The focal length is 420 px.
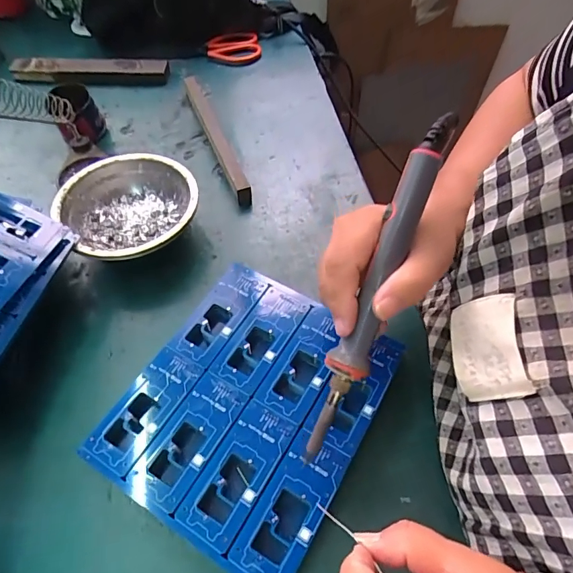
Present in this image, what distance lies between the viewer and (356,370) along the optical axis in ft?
0.796

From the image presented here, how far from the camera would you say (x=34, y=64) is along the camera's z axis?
0.542m

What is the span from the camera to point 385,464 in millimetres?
295

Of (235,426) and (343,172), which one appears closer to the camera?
(235,426)

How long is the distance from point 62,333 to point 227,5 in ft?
1.515

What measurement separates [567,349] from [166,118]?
1.543ft

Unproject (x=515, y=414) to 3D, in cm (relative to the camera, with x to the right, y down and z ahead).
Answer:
(12.0, 6.8, 22.0)

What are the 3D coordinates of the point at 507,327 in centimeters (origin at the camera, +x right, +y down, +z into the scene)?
(12.0, 2.3, 23.0)

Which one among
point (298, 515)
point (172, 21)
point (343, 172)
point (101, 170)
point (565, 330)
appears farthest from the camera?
point (172, 21)

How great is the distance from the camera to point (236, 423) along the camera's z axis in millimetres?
290

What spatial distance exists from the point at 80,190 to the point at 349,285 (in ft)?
0.987

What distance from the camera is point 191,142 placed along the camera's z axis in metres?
0.482

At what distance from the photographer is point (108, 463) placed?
0.275 metres

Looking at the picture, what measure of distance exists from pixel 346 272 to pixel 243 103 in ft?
1.177

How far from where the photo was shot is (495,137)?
363mm

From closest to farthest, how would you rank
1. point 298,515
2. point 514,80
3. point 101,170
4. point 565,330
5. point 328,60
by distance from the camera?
point 565,330
point 298,515
point 514,80
point 101,170
point 328,60

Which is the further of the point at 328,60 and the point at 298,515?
the point at 328,60

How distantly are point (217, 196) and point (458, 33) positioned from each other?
620mm

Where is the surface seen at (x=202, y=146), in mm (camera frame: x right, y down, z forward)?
(-97, -161, 483)

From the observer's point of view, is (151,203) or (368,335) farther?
(151,203)

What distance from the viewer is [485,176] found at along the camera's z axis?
0.860 ft

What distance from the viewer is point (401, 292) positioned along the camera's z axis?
23.4 cm

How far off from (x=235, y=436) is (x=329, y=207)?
250 millimetres
